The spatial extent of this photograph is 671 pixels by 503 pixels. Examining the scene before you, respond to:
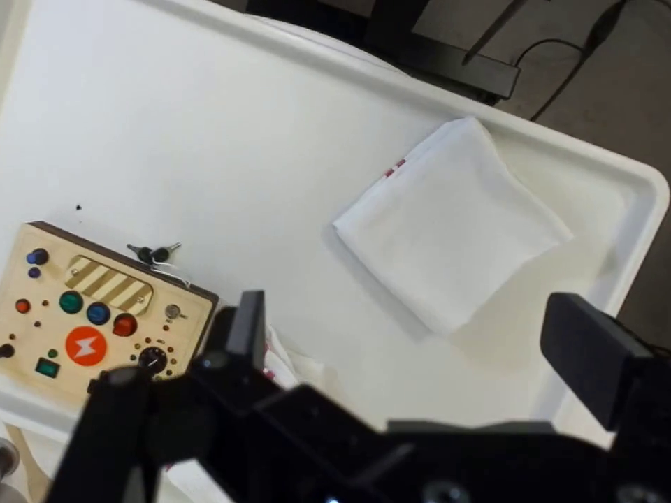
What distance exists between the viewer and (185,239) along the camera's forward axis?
0.498 meters

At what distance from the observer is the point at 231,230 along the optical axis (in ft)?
1.633

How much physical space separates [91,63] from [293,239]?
258mm

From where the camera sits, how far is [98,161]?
490mm

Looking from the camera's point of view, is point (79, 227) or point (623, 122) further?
point (623, 122)

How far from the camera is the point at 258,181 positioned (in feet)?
1.618

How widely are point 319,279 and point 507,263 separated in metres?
0.176

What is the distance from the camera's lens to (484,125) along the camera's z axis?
48.4 centimetres

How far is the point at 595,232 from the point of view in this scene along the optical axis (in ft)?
1.643

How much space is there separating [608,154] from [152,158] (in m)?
0.428

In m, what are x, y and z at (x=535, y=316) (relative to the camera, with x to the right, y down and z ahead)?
(0.192, 0.063, 0.509)

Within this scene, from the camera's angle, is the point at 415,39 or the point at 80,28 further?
the point at 415,39

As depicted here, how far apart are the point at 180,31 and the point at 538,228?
381mm

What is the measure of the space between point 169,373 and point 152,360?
2.4cm

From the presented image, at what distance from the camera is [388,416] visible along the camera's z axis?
519 millimetres

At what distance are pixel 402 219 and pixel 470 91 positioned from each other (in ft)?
2.874

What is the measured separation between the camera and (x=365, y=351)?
51.1 centimetres

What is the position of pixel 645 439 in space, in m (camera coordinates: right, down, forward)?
(0.051, 0.031, 0.087)

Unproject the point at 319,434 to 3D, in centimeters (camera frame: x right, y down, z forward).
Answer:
(-0.3, 3.1, 8.6)

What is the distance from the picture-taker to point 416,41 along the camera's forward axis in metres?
1.179

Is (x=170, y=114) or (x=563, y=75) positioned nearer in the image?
(x=170, y=114)
